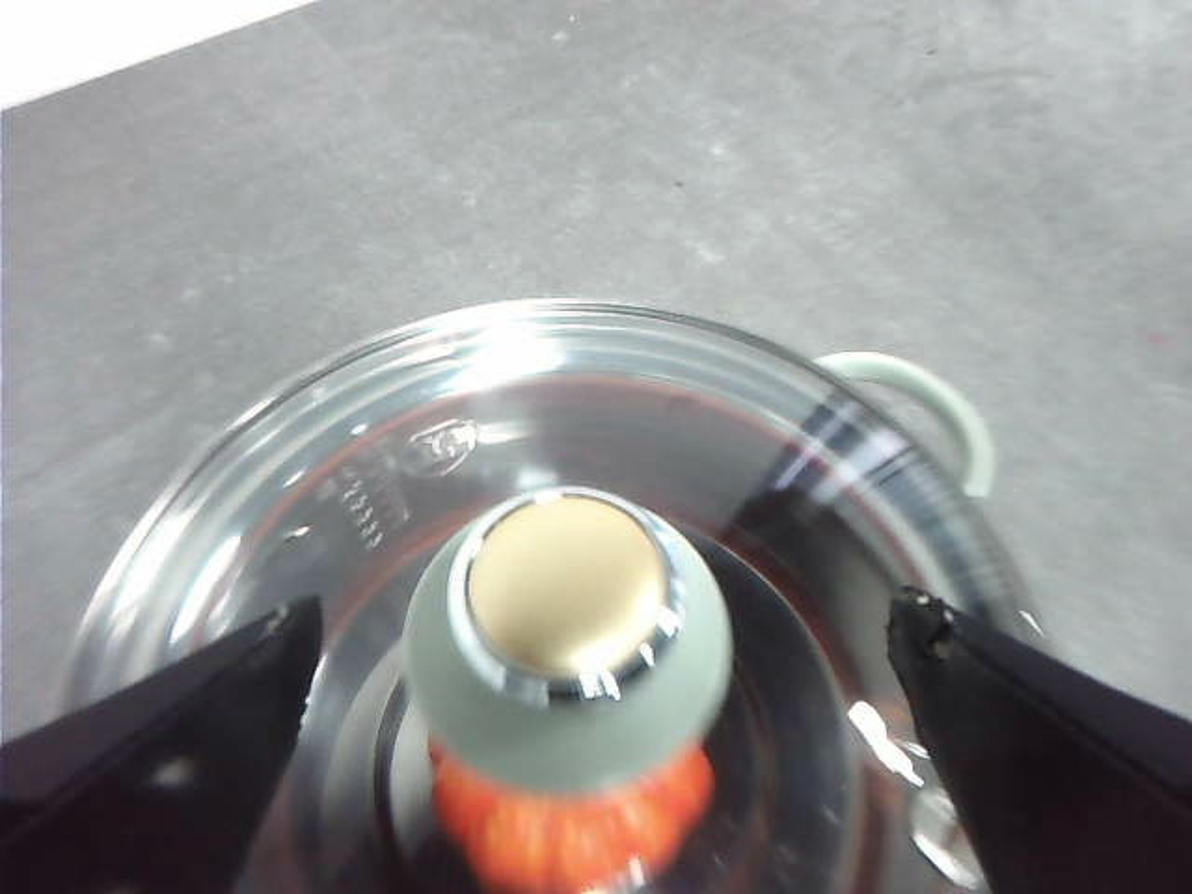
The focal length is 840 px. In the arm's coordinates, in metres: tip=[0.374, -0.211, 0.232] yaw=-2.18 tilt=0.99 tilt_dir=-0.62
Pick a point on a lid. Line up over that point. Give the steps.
Lid: pixel (561, 429)
Going straight down, the gripper lands at: (608, 705)
Gap right in the image ≈ -0.015 m
Gap up in the image ≈ 0.115 m
Image right, in the arm's axes = (cos(yaw), sin(yaw)) = (cos(-2.18), sin(-2.18)) = (-0.572, -0.820)
Image up, in the arm's axes = (-sin(yaw), cos(yaw)) = (0.820, -0.572)
Move = gap right · image right + gap up · image up = -0.015 · (-0.572, -0.820) + 0.115 · (0.820, -0.572) = (0.103, -0.053) m
Target = tip + move = (0.374, -0.211) + (0.103, -0.053) = (0.477, -0.264) m
Distance to move = √(0.103² + (-0.053)²) = 0.116 m
Lined up before moving (within 0.02 m)? 0.116 ≥ 0.02, so no
